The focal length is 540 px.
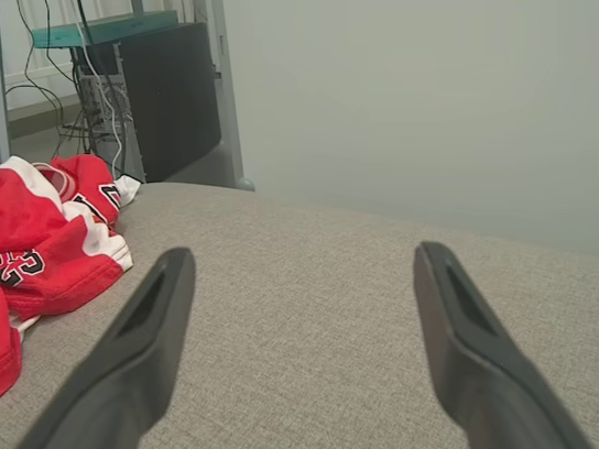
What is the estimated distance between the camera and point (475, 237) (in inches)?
18.20

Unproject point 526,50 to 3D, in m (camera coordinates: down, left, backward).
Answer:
(-0.206, -0.268, -0.637)

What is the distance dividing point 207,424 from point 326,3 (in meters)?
0.639

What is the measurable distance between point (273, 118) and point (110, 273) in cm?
53.2

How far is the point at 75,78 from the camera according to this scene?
57.58 inches

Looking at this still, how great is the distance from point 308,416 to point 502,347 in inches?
8.51

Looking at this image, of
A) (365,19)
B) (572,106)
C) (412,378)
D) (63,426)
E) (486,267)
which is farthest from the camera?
(365,19)

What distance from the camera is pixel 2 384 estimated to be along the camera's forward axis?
32.4 cm

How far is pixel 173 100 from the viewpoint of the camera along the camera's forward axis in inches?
66.59

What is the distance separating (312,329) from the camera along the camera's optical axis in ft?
1.130

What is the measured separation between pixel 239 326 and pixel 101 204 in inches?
8.26

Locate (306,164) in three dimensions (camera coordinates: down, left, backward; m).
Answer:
(-0.098, -0.011, -0.892)

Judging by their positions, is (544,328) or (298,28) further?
(298,28)

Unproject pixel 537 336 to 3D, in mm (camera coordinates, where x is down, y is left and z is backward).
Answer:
(66, -141, -323)

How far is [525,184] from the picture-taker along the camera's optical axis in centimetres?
69.6

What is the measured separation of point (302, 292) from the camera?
38.5 centimetres

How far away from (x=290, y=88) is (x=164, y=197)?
336 mm

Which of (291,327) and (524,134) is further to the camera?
(524,134)

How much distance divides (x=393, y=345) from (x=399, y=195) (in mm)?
509

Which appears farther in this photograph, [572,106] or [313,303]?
[572,106]

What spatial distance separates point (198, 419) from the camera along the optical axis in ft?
0.940

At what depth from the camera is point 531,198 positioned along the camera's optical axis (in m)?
0.700

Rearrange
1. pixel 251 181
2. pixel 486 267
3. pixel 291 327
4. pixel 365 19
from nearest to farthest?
pixel 291 327 < pixel 486 267 < pixel 365 19 < pixel 251 181
